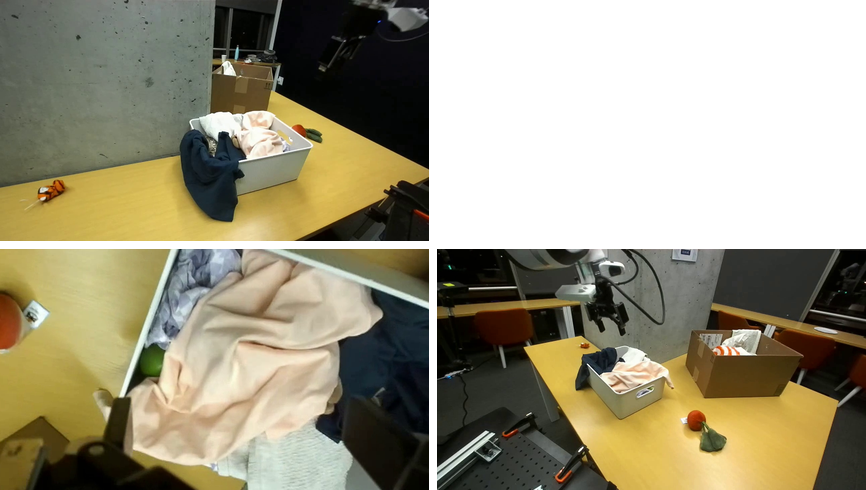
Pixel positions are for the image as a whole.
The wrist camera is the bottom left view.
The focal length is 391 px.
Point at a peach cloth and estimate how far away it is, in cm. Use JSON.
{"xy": [256, 365], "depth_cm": 46.4}
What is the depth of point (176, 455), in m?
0.505
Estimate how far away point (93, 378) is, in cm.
64.7
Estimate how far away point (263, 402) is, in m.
0.481
